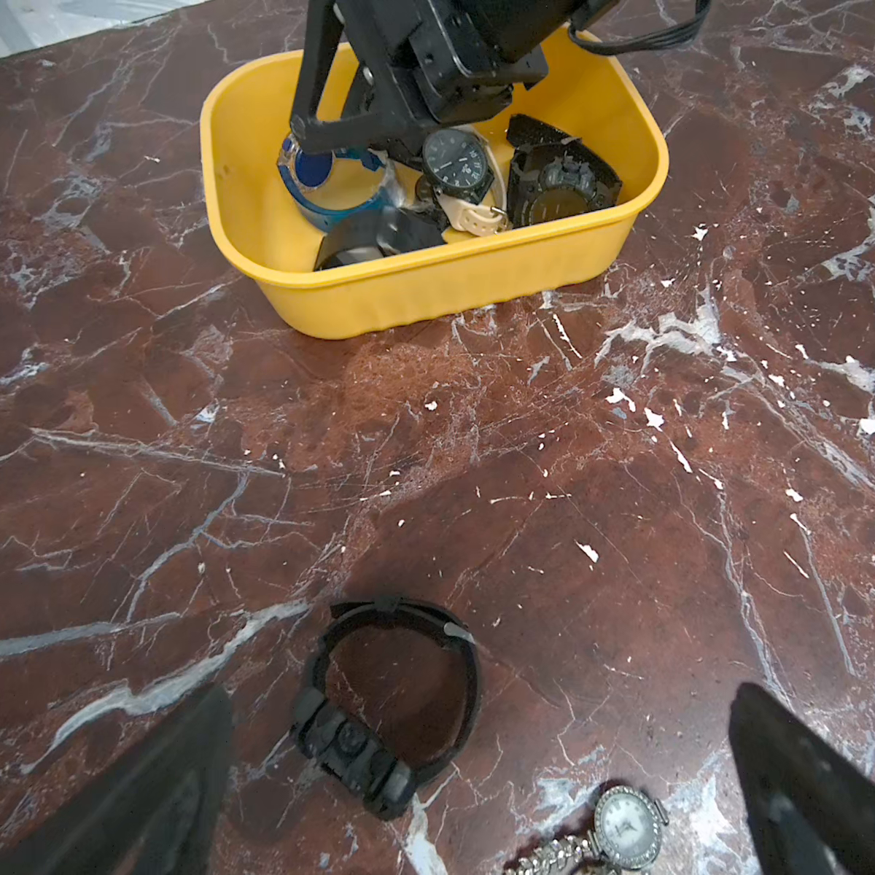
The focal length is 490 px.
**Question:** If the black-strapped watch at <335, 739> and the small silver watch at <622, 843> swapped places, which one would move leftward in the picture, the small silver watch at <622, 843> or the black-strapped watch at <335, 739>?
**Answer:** the small silver watch

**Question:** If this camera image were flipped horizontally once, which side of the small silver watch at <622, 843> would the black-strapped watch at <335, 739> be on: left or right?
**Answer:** right

